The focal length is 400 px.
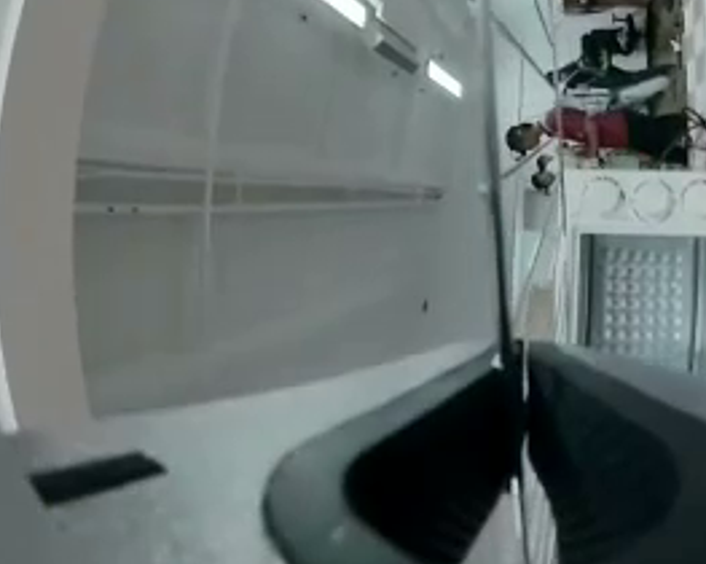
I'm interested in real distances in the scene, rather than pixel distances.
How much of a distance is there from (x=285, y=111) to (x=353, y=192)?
51.47 inches

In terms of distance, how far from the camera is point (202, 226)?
3115 millimetres

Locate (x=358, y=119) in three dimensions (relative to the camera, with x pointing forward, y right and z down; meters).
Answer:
(4.326, -0.018, -1.727)

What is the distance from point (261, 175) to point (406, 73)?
280.2 centimetres

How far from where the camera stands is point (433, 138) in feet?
19.84

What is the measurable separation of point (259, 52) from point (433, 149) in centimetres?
371.3

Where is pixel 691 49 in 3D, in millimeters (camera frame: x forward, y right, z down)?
(573, 720, -492)

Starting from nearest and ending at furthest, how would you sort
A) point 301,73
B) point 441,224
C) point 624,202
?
point 624,202 < point 301,73 < point 441,224

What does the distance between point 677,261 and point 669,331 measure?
13.5 centimetres

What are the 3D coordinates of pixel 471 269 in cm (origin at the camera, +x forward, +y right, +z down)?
(653.9, 186.1, -14.8)

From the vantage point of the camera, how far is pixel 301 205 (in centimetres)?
382.2

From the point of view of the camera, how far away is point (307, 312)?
4307mm

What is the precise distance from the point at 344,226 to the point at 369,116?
4.154ft

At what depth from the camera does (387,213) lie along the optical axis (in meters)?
5.30

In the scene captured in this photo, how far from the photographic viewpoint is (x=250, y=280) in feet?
11.90

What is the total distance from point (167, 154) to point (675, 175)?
2834mm

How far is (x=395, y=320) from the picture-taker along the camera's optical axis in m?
5.89

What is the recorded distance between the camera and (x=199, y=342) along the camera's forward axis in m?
3.26

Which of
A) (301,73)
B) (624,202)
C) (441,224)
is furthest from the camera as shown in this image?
(441,224)

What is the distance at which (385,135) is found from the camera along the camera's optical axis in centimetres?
486.3

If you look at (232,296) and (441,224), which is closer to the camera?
(232,296)

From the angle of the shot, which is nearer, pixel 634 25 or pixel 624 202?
pixel 624 202
